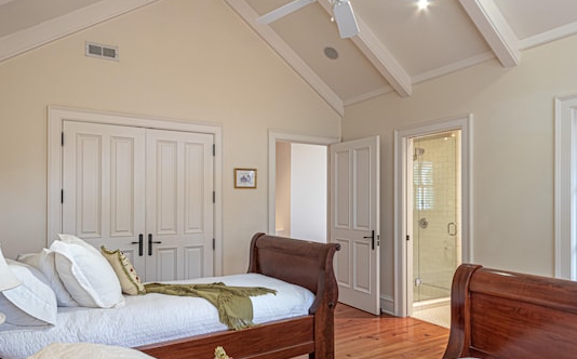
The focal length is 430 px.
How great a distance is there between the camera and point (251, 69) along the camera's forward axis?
5.04 meters

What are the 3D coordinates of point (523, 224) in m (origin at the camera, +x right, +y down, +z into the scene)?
(1.96, 0.37, 3.53)

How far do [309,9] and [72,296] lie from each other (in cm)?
347

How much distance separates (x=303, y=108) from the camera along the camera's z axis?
5.38 metres

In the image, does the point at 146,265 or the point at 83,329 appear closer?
the point at 83,329

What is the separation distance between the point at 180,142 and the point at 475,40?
305 cm

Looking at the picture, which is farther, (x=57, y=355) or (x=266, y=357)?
(x=266, y=357)

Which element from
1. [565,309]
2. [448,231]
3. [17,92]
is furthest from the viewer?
[448,231]

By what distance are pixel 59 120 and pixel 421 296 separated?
4.57 meters

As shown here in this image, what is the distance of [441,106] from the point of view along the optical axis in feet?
14.1

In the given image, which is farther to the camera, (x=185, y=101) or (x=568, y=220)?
(x=185, y=101)

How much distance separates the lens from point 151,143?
4.41 meters

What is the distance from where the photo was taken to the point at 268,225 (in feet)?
16.7

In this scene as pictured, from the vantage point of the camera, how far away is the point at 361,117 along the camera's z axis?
5.34m

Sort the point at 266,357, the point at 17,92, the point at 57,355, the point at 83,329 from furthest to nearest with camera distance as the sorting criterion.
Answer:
the point at 17,92
the point at 266,357
the point at 83,329
the point at 57,355

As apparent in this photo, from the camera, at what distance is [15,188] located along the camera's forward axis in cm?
378

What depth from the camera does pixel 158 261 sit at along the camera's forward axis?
4435 millimetres

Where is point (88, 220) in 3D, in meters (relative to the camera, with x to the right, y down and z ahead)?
(-1.92, 0.39, 4.11)

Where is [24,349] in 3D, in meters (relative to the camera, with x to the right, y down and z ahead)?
(-1.26, 0.81, 2.06)

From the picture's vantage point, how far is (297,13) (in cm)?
457

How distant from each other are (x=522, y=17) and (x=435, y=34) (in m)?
0.76

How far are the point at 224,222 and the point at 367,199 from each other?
167 centimetres

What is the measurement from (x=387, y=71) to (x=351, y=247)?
210cm
